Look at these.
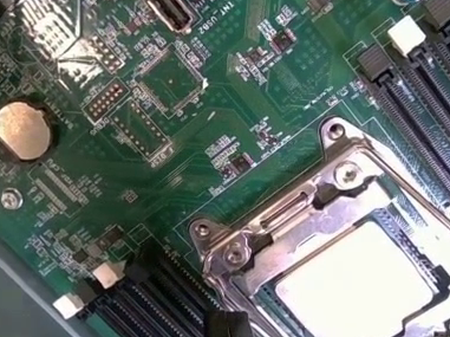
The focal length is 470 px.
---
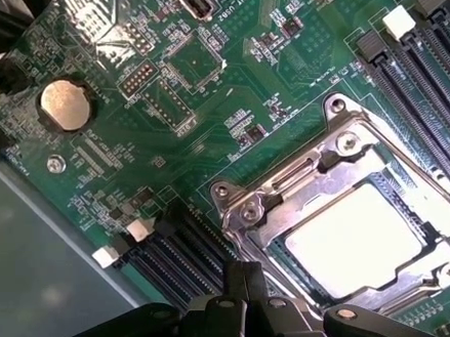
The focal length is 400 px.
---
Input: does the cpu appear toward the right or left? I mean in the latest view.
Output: Right
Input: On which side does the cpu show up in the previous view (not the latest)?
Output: Right
